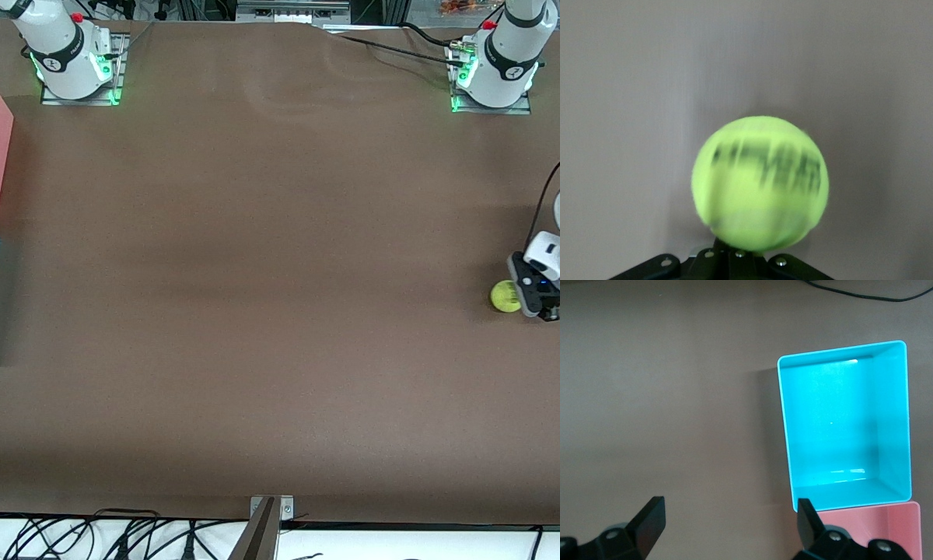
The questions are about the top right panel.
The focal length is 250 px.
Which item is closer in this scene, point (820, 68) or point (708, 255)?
point (708, 255)

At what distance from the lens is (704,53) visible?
0.145 metres

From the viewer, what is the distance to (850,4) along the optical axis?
0.460ft

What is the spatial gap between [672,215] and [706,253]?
0.045 meters

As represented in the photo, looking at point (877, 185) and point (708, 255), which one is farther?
point (877, 185)

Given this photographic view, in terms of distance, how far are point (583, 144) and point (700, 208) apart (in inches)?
3.57

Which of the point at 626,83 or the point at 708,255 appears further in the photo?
the point at 626,83

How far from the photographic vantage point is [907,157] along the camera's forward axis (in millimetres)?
145

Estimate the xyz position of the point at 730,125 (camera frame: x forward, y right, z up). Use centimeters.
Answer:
(12.8, -0.8, 0.8)

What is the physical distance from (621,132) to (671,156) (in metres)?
0.034

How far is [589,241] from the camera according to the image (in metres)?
0.155

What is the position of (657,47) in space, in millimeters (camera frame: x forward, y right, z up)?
(145, -53, 55)

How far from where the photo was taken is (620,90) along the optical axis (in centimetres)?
14.8

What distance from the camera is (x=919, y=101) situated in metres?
0.143

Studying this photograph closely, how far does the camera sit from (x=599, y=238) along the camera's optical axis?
0.155m

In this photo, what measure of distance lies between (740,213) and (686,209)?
5.1cm

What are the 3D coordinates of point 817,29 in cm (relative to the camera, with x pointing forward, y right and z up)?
(14.2, 4.1, 6.4)

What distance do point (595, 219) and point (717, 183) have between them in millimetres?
96

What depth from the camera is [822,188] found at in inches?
4.75

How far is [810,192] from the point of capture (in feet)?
0.378

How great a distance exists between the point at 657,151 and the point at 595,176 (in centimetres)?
4.3
